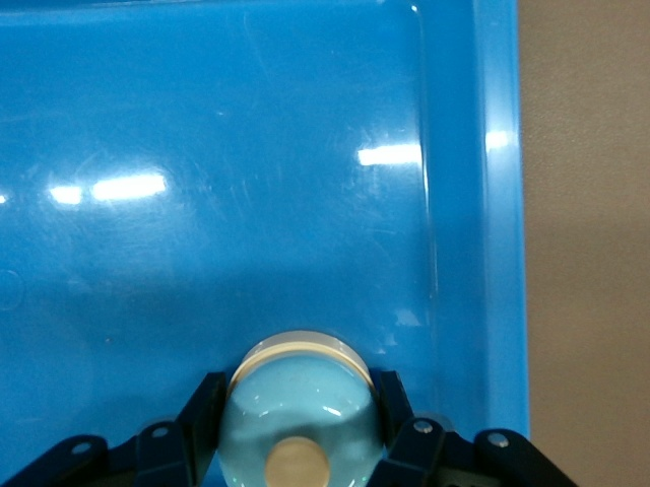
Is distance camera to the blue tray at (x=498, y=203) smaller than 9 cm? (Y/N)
N
